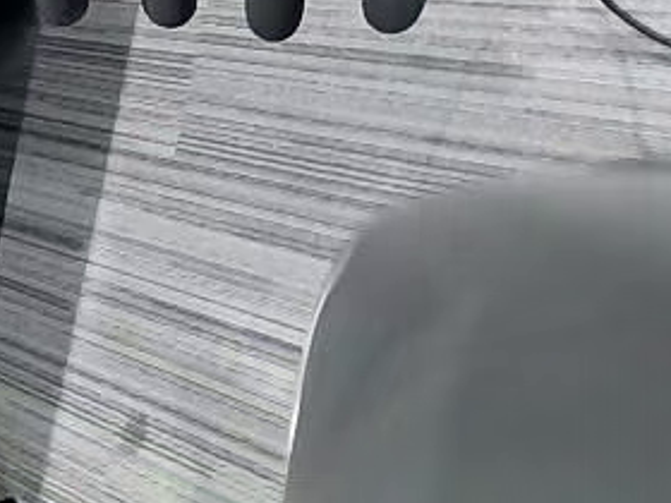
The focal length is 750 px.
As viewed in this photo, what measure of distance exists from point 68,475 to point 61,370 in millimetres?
115

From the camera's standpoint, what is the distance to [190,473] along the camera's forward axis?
29.87 inches

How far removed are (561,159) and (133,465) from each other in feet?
1.687

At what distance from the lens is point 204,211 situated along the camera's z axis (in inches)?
29.42

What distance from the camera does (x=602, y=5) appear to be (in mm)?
609

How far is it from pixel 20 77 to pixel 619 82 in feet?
2.095

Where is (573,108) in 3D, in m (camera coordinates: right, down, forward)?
(0.183, -0.113, 0.619)

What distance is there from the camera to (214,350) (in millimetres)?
744

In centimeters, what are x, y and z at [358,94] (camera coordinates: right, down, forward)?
(2.0, -14.2, 68.3)

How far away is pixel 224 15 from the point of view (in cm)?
73.7

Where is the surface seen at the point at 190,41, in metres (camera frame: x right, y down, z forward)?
(-0.148, -0.217, 0.753)

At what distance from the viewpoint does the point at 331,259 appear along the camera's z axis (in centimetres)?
69.4

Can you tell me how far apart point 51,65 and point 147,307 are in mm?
309

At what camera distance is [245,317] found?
28.73 inches

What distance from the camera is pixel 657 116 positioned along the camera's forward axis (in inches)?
23.54

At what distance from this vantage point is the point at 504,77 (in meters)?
0.637

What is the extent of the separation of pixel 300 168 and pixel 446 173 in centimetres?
13.5

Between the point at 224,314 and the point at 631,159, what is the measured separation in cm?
37.9
